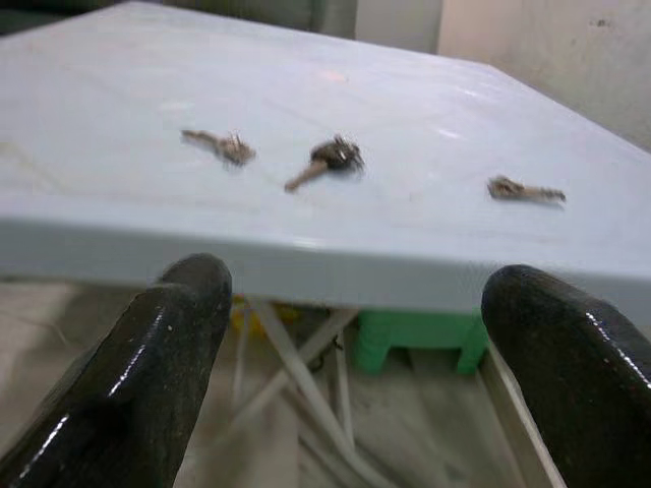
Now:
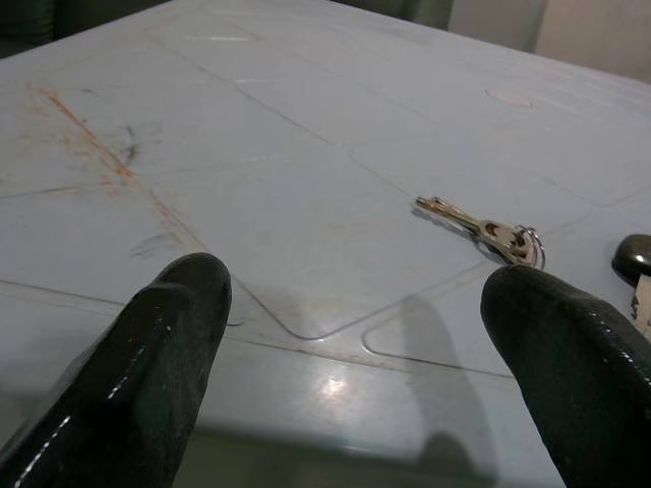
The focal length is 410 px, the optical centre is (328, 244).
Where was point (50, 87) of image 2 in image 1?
out of view
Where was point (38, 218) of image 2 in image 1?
out of view
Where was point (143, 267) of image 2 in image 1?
[26, 171]
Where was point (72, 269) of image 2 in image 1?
out of view
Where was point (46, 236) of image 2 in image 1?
out of view
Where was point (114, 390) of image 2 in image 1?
on the gripper
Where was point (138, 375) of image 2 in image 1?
on the gripper
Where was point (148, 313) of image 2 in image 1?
on the gripper
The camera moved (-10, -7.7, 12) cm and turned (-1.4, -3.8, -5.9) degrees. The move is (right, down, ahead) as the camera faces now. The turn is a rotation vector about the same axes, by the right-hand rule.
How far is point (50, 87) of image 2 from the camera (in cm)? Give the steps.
Match in image 1: out of view, so can't triangulate
Estimated depth: about 22.6 cm
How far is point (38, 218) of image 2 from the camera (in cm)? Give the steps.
Match in image 1: out of view, so can't triangulate
Estimated depth: about 14.4 cm
